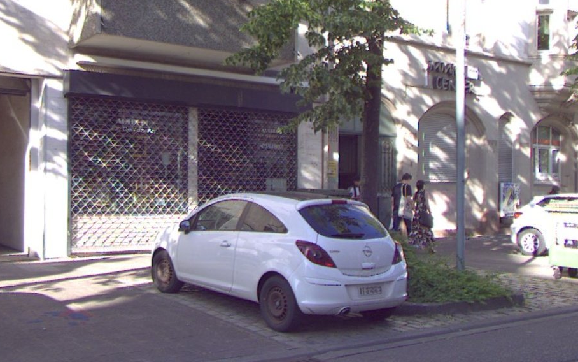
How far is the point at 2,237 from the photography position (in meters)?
13.5

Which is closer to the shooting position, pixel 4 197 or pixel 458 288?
pixel 458 288

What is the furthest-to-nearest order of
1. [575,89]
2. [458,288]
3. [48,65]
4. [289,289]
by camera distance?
[575,89], [48,65], [458,288], [289,289]

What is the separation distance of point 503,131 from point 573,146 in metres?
4.06

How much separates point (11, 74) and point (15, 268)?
4.36 meters

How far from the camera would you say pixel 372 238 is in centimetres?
718

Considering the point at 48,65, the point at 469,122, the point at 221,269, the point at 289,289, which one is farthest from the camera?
the point at 469,122

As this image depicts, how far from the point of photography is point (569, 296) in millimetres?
9775

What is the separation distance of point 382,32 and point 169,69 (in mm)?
5041

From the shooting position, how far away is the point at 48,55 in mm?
11623

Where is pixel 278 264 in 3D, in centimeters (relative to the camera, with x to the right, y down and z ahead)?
(-13, 86, 682)

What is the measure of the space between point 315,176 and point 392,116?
135 inches

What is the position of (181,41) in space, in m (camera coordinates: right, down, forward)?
(-2.07, -2.58, 11.92)

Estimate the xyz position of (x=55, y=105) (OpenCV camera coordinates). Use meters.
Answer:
(-4.54, -1.42, 11.67)

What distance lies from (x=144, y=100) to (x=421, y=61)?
9.04m

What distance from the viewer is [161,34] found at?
11646mm

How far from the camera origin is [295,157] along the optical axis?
1569 cm

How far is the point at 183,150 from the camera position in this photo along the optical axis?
13.4m

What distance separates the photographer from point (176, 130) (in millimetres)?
13396

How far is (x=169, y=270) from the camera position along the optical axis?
28.5 ft

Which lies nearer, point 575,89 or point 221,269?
point 221,269

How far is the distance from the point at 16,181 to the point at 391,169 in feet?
33.5

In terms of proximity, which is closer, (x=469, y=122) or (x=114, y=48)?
(x=114, y=48)
